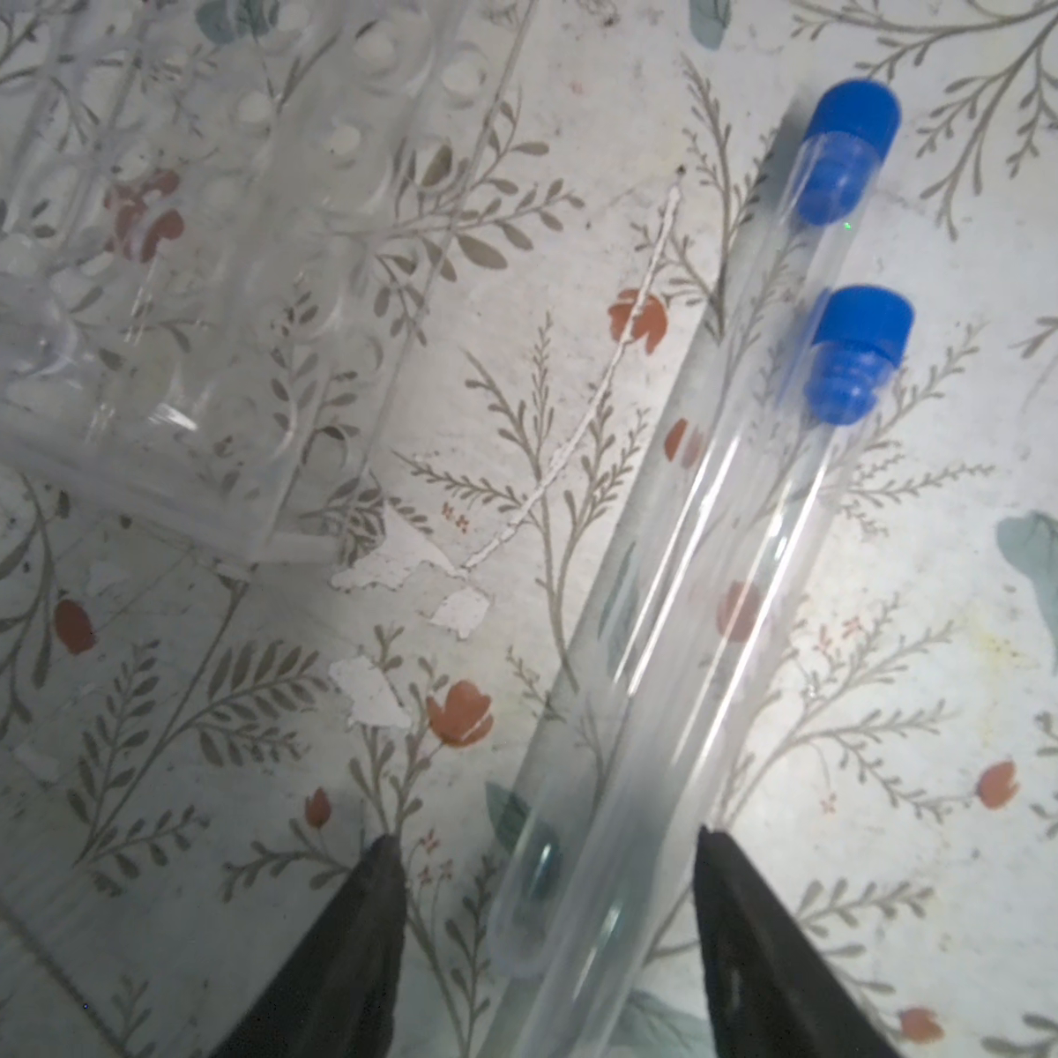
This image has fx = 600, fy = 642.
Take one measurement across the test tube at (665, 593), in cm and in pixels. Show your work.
True size ≈ 16.7 cm
Opposite edges: (505, 972), (882, 86)
Size in pixels = √((882 - 505)² + (972 - 86)²) = 963 px
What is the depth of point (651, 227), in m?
0.12
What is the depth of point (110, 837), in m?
0.12
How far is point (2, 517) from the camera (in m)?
0.12
